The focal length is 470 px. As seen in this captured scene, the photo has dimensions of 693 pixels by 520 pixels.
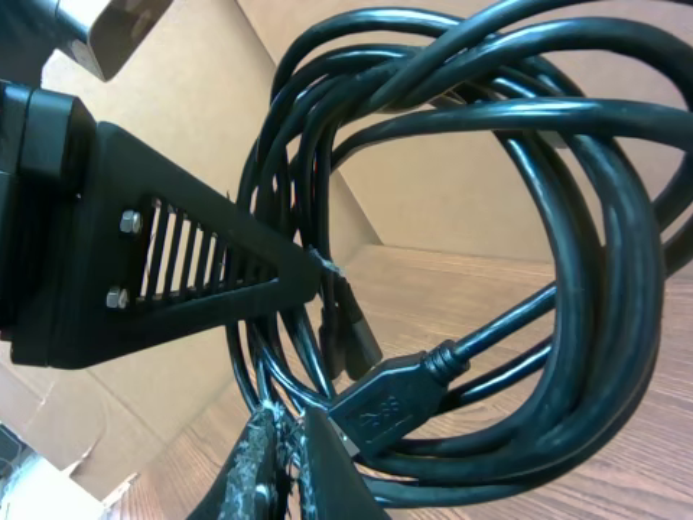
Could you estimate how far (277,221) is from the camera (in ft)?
0.51

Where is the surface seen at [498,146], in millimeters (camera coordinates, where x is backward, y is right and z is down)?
(-652, 203, -152)

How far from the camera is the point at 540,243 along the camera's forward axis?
2.370 feet

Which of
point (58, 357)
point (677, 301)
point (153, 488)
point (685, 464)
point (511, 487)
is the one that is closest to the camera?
point (58, 357)

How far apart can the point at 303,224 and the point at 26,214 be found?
82mm

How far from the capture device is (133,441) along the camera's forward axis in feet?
2.76

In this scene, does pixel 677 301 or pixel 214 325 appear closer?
pixel 214 325

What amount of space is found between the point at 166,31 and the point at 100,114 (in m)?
0.20

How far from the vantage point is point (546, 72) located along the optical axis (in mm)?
103

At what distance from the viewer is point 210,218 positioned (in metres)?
0.13

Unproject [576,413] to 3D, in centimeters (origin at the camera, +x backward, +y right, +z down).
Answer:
(-11.5, 5.3, 3.6)

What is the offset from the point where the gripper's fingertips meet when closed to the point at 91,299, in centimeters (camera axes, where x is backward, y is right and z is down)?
(-1.7, -5.4, -2.4)

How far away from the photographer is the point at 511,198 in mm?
699

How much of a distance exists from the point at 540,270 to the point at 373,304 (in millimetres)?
299

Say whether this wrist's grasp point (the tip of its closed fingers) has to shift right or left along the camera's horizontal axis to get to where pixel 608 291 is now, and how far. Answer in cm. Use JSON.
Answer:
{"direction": "right", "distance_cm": 6.7}

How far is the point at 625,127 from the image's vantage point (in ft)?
0.33

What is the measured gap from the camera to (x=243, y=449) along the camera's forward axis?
0.07m

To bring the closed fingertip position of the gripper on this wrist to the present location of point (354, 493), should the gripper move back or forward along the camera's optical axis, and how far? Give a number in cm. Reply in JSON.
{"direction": "back", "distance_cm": 3.3}

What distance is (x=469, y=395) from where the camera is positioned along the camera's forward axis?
0.477 feet

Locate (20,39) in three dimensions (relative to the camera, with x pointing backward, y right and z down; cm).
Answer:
(-13.2, -9.9, -6.7)

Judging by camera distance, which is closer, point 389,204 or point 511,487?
point 511,487

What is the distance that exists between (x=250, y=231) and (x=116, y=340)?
49mm

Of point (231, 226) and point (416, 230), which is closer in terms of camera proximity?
point (231, 226)

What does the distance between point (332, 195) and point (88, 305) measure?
97.5 cm

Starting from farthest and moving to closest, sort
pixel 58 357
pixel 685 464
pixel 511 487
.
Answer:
pixel 685 464
pixel 511 487
pixel 58 357

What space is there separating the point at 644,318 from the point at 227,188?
2.907 feet

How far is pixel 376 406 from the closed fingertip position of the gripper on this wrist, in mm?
51
